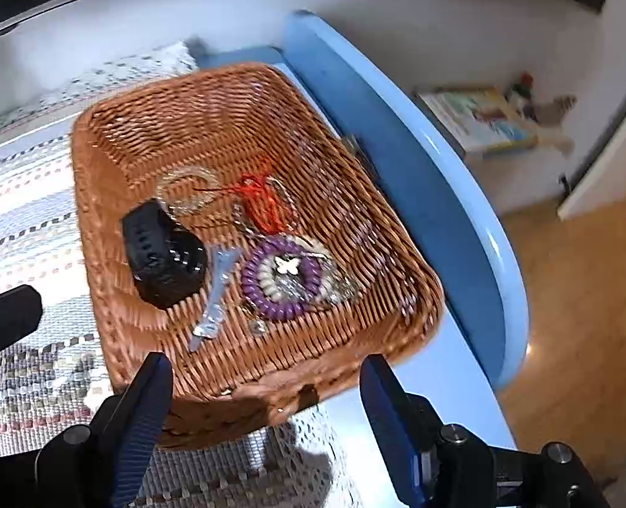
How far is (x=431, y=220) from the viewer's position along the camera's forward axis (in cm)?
28.8

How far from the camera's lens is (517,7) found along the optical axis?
0.523 m

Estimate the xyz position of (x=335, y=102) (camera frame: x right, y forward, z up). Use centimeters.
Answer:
(2.6, 37.3, 15.8)

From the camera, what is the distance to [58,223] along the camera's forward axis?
291mm

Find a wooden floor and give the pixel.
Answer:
(597,297)

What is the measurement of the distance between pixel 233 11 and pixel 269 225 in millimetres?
322

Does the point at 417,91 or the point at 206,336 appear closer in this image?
the point at 206,336

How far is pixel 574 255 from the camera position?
1.299 m

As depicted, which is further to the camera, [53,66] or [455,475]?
[53,66]

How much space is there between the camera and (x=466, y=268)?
0.860 ft

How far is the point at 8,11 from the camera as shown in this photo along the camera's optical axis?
0.633 feet

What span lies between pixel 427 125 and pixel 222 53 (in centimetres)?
32.2

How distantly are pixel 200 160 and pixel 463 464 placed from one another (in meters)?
0.314

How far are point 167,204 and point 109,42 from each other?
270mm

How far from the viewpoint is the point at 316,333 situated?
0.252 meters

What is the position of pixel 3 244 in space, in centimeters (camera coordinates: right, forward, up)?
(-29.5, 27.3, 1.1)

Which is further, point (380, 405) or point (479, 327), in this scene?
point (479, 327)

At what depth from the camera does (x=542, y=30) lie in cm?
59.2
